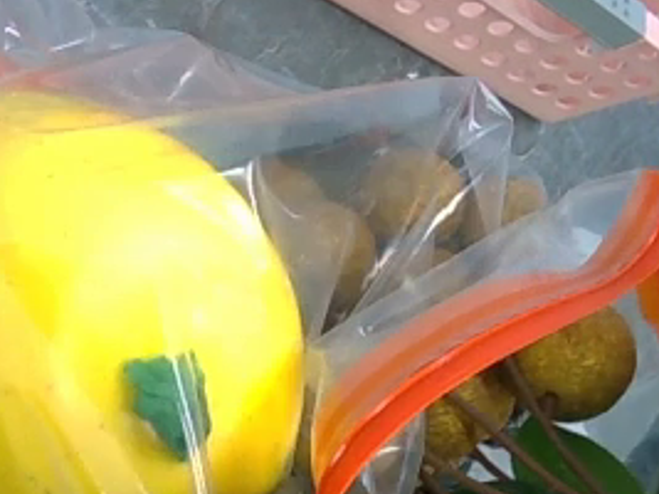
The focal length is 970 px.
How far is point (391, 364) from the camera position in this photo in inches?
5.53

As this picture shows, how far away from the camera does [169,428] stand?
0.120m

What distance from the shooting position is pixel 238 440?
0.124 meters

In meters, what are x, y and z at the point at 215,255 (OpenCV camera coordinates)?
(-0.015, 0.001, 0.132)

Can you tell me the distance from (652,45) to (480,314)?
20.8cm

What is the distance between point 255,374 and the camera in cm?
12.8

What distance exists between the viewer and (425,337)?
0.144 meters

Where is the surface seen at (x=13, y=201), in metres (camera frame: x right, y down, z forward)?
(-0.040, -0.005, 0.122)

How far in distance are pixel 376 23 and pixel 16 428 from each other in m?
0.261

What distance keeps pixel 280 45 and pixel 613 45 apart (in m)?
0.108

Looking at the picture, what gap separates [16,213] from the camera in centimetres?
12.2

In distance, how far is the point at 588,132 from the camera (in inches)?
17.17

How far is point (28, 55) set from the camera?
0.834 ft

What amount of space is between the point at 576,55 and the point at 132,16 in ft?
0.499

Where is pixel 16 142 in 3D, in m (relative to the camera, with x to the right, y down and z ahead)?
(-0.041, -0.013, 0.129)

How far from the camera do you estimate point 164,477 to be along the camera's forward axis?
0.119 meters
